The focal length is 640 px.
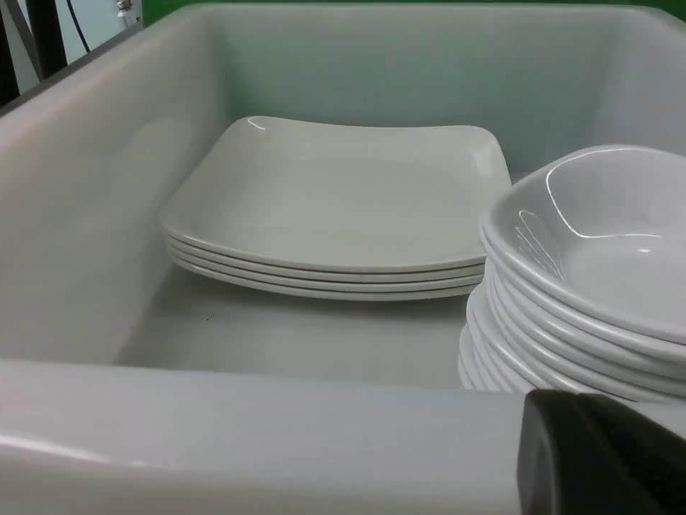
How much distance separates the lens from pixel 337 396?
15.3 cm

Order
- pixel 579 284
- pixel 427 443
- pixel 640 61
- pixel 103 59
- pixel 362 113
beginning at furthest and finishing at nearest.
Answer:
pixel 362 113 > pixel 640 61 > pixel 103 59 > pixel 579 284 > pixel 427 443

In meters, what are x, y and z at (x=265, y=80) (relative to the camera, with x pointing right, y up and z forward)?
(-0.070, 0.159, 0.580)

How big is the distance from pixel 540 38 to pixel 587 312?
1.330ft

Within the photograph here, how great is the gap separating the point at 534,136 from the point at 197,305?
1.115 ft

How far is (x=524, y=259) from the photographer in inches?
8.63

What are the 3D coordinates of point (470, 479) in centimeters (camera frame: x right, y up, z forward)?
(2.6, -4.6, 13.4)

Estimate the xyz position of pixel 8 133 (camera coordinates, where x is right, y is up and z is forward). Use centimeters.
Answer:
(-16.6, 6.2, 32.0)

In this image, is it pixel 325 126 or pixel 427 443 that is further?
pixel 325 126

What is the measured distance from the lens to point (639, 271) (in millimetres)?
242

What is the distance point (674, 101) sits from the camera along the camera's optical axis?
0.443 m

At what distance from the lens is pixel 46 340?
0.329m

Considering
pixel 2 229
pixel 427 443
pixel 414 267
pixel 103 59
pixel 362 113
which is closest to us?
pixel 427 443

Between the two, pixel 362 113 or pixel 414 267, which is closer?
pixel 414 267

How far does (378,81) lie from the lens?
57.3 cm

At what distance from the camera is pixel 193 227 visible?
0.445 metres

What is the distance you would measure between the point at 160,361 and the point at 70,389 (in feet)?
0.750

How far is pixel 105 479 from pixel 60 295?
22.8 cm

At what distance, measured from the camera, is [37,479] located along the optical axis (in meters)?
0.140

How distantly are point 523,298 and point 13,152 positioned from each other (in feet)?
0.813

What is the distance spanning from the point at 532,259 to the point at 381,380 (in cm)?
14.5

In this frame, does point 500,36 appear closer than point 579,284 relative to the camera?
No

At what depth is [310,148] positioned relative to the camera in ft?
1.805
